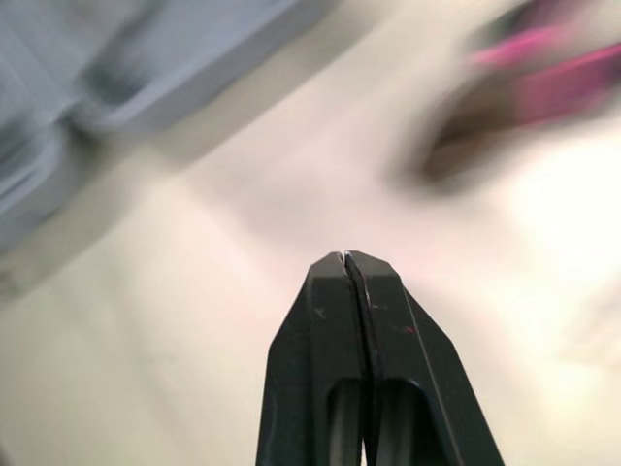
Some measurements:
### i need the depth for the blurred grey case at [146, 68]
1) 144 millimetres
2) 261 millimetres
1

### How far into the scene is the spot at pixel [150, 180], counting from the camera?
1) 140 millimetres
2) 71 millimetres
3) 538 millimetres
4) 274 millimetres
1

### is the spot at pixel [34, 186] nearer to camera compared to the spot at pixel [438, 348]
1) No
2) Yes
1

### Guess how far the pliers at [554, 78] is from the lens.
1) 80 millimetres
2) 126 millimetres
2

